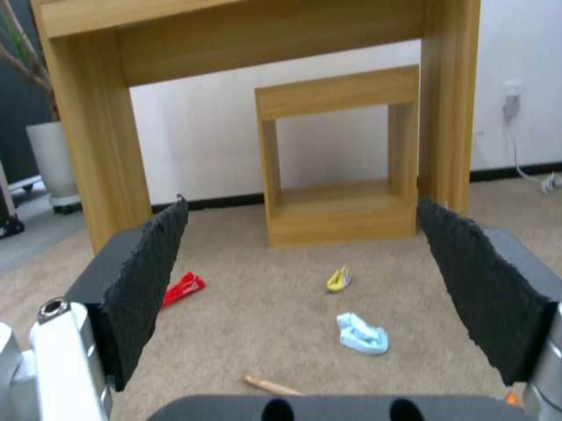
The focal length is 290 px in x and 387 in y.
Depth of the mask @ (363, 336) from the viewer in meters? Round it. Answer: 0.7 m
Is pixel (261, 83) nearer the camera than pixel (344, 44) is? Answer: no
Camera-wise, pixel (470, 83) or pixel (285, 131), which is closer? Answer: pixel (470, 83)
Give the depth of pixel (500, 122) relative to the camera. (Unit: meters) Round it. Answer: 1.4 m
